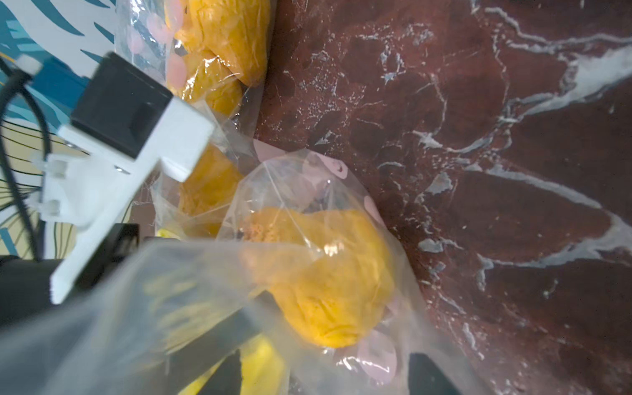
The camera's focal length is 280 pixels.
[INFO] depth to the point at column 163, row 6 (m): 0.264
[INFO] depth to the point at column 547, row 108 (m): 0.126
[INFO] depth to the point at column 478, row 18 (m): 0.152
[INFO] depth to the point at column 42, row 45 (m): 0.444
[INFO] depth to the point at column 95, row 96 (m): 0.109
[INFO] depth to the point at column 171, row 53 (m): 0.256
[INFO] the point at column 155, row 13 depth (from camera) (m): 0.278
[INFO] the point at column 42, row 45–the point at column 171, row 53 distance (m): 0.357
